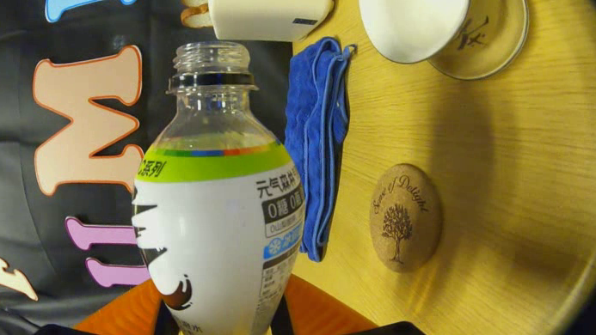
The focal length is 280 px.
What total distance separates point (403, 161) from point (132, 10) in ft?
2.099

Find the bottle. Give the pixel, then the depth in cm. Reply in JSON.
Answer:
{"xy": [218, 228], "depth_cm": 7.0}

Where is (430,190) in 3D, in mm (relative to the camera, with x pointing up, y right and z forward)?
(-18, 92, 174)

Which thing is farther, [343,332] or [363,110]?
[363,110]

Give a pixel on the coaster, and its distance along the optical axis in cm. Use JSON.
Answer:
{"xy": [405, 216], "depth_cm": 19.7}

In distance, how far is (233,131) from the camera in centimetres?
8.3

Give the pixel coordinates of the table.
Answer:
(519, 185)

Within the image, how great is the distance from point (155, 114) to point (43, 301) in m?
0.836

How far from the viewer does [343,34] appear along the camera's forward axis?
0.950ft

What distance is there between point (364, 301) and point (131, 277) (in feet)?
2.151

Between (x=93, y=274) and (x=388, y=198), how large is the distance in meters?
0.799

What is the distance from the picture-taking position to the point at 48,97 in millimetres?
435

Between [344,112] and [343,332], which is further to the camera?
[344,112]

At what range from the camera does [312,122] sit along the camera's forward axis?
318 millimetres

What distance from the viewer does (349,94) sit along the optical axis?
29.0 cm

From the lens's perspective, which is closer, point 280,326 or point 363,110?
point 280,326

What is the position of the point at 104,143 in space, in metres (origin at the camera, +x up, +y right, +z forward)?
(0.058, -0.425, 0.498)

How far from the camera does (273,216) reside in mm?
77

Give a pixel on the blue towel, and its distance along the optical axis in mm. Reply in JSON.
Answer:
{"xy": [316, 143], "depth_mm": 318}

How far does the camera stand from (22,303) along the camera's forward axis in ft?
1.588

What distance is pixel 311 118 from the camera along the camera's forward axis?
1.064 feet
